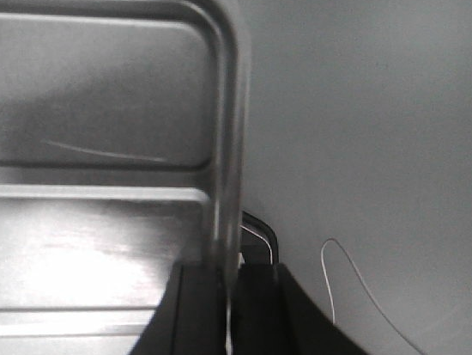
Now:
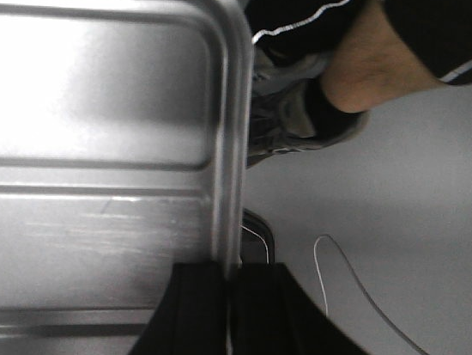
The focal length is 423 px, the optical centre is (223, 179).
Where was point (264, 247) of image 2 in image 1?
[267, 248]
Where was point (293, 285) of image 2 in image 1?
[292, 285]
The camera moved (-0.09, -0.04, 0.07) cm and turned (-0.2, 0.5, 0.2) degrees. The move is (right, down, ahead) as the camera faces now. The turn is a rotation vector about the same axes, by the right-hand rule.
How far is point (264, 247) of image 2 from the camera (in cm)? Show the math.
Match in image 1: (267, 248)
Lens distortion: small
Corrected for the turn = (267, 248) rotated by (0.2, -0.5, -0.2) degrees = (263, 246)
Disparity in x = 263 − 264 = -1 px, too small to triangulate
Depth ≈ 92.0 cm
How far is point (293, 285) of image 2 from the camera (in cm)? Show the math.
Match in image 1: (292, 285)
Lens distortion: small
Corrected for the turn = (292, 285) rotated by (0.2, -0.5, -0.2) degrees = (289, 283)
Disparity in x = 289 − 293 = -4 px, too small to triangulate
Depth ≈ 10.2 cm
